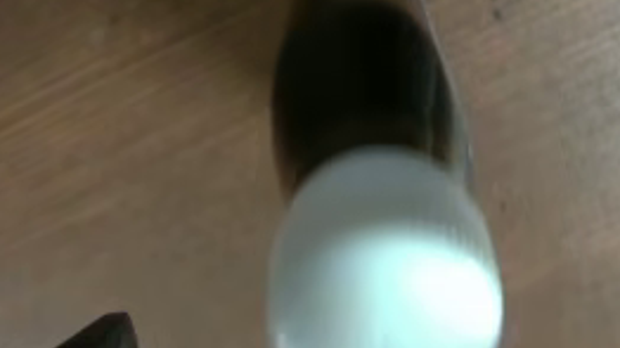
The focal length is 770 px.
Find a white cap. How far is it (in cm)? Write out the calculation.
Pixel: (384, 263)
Opposite edges: (270, 285), (498, 285)
Span in the image = 498 - 270 = 228 px
Actual span ≈ 2.9 cm
Distance = focal length * actual span / span in the image = 770 * 2.9 / 228 = 9.8 cm
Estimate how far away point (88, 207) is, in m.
0.21
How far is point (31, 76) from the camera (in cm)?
19.5
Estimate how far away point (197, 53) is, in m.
0.20
